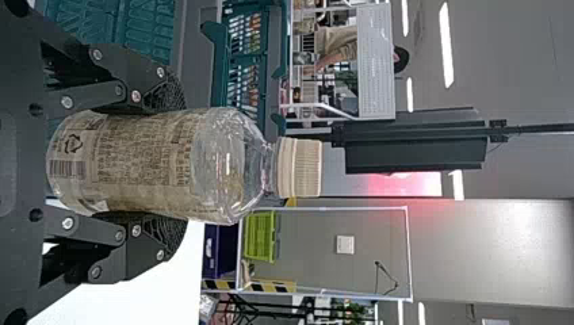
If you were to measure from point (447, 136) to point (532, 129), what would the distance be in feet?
1.221

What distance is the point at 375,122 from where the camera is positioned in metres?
1.603

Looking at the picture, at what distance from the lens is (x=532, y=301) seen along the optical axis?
1882 millimetres

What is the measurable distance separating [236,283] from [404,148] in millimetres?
1333

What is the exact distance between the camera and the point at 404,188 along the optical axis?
87.62 inches

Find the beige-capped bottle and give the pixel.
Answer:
(136, 163)

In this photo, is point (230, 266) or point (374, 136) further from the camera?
point (230, 266)

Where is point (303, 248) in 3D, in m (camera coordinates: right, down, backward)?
(0.095, 0.659, -2.220)

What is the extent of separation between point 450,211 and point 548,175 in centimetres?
89.0

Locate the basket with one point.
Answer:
(233, 61)

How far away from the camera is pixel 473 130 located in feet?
4.676

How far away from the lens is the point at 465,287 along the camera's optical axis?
6.470 feet

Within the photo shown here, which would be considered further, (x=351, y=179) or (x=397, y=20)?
(x=397, y=20)

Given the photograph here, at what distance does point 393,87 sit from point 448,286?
141.7 centimetres

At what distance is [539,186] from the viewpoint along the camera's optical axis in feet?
7.626

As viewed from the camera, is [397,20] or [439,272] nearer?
[439,272]

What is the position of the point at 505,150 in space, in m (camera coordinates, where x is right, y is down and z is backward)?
(2.048, -0.098, -2.785)

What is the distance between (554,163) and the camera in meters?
2.188

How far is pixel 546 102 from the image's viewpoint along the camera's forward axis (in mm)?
2299
